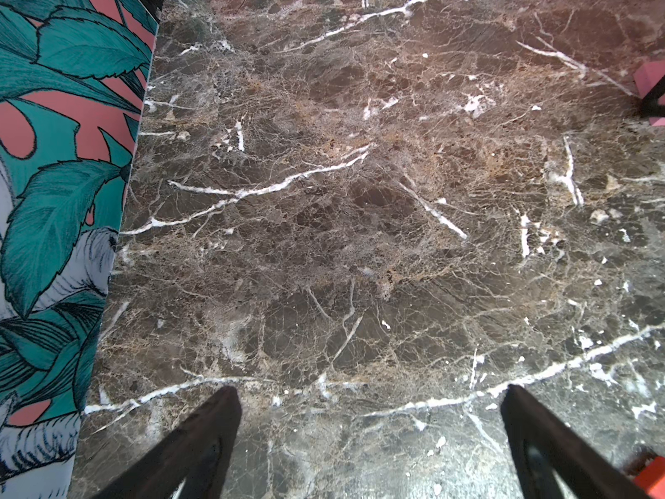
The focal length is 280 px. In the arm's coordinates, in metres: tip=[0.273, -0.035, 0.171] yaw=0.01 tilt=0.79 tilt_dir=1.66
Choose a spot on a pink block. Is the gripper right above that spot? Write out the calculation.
Pink block: at (651, 71)
Spot straight below the gripper: (384, 363)
Error right in the picture ≈ 0.274 m
Error up in the picture ≈ 0.255 m
Picture right, in the arm's axes = (cos(yaw), sin(yaw)) = (cos(0.01), sin(0.01)) = (1.000, 0.010)
Picture up, in the arm's axes = (-sin(yaw), cos(yaw)) = (-0.010, 1.000)
Move = error right × picture right + error up × picture up = 0.274 × (1.000, 0.010) + 0.255 × (-0.010, 1.000) = (0.271, 0.258) m
New position = tip + move = (0.273, -0.035) + (0.271, 0.258) = (0.544, 0.223) m
Distance to move = √(0.271² + 0.258²) = 0.374 m
Lined up (within 0.02 m)? 0.374 ≥ 0.02, so no
